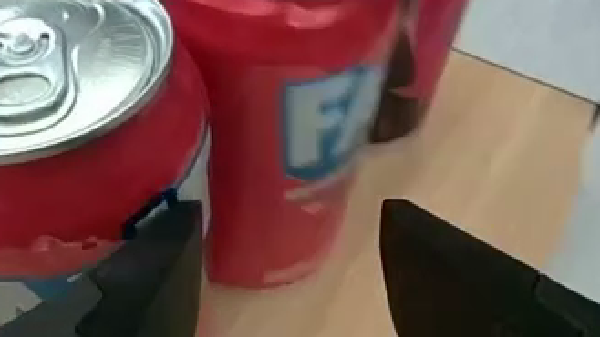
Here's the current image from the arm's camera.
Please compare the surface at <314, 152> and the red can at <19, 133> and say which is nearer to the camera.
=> the red can at <19, 133>
